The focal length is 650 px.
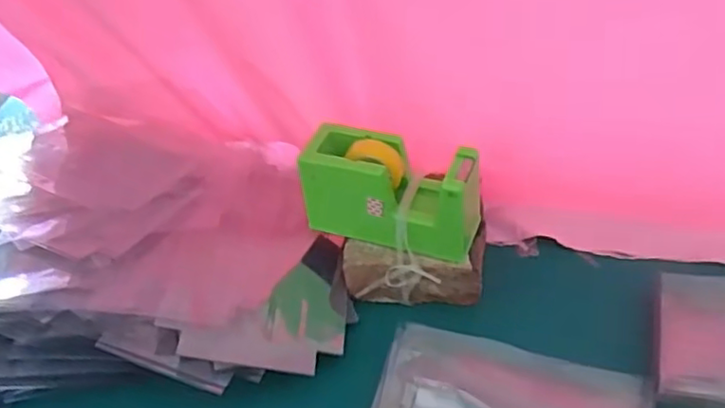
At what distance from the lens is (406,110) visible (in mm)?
580

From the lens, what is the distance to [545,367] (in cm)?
44.6

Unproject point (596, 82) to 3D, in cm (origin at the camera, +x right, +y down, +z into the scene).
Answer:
(20.6, -10.7, 57.2)

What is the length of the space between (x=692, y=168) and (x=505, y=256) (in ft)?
0.57

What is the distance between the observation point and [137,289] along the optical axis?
18.69 inches

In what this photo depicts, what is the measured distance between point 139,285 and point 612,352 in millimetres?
358

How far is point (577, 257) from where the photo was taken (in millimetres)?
548

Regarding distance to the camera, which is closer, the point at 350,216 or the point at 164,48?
the point at 350,216

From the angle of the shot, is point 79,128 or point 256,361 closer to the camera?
point 256,361

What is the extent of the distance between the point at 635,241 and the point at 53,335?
465 millimetres

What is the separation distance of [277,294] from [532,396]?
0.675 ft

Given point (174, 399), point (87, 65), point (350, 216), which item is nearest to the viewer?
point (350, 216)

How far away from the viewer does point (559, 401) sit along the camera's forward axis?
427 millimetres

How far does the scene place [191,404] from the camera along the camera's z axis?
0.57m

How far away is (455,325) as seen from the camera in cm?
52.6

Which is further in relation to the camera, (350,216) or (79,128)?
(79,128)

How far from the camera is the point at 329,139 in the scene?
19.57 inches

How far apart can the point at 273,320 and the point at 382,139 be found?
159 millimetres

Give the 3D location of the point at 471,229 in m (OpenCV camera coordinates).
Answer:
(0.082, 0.019, 0.491)

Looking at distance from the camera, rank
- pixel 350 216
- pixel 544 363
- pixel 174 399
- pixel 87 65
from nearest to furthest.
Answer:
1. pixel 544 363
2. pixel 350 216
3. pixel 174 399
4. pixel 87 65

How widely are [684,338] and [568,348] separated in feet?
0.27

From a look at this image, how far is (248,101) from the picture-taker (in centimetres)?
61.6

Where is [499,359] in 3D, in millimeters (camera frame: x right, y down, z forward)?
(96, 109, 455)
